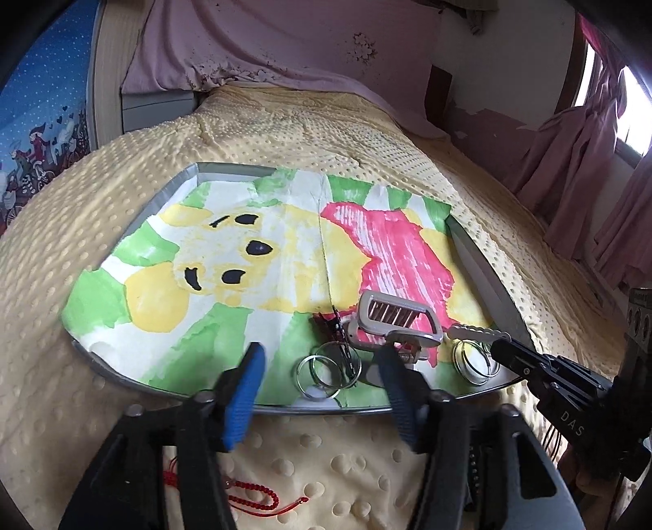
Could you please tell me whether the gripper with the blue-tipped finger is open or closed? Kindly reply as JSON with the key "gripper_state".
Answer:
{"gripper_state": "open"}
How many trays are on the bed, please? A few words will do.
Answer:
Just one tray
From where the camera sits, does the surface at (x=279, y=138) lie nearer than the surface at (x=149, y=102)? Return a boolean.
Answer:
true
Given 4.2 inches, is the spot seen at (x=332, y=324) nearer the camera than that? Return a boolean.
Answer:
false
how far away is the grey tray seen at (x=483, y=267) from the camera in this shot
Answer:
about 9.9 inches
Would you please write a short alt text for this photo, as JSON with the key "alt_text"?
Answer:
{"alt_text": "Robot grippers near a painted picture and some metal rings on a bed with a cream quilted cover"}
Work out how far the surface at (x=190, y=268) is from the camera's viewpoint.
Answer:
about 7.0 inches
